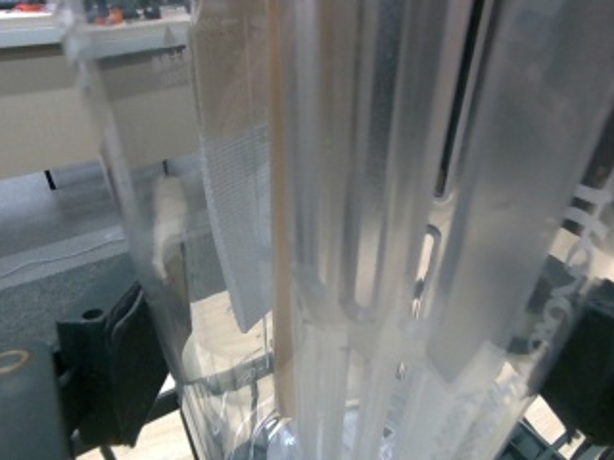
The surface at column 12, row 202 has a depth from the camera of 1.76 meters.
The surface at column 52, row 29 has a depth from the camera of 1.12 meters.
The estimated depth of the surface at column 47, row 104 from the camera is 1.23 meters.
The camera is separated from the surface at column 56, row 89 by 1.22 meters.
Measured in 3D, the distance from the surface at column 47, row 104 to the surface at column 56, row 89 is 0.05 meters.
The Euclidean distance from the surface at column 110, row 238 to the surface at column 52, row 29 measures 0.72 meters.
